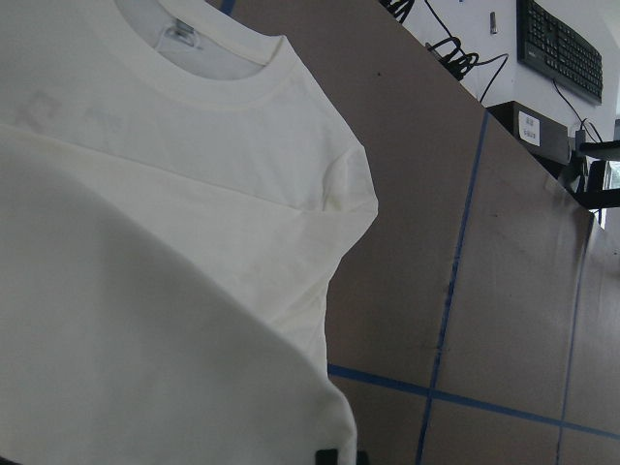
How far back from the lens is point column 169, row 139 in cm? 30.6 cm
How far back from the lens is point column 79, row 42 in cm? 27.2 cm
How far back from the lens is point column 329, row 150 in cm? 40.4 cm
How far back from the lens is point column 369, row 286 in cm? 42.8 cm
